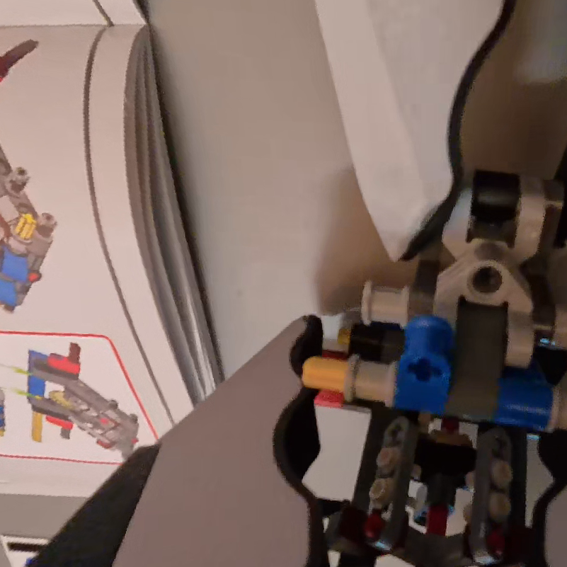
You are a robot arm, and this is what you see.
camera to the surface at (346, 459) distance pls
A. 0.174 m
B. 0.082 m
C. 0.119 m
A
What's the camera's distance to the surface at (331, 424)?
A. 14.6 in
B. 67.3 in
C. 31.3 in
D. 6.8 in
D
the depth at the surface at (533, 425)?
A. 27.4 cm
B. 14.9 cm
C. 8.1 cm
C
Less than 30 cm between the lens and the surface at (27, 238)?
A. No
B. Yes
B
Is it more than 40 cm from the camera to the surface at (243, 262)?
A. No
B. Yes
A
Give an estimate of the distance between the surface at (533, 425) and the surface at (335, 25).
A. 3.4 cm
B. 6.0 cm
B
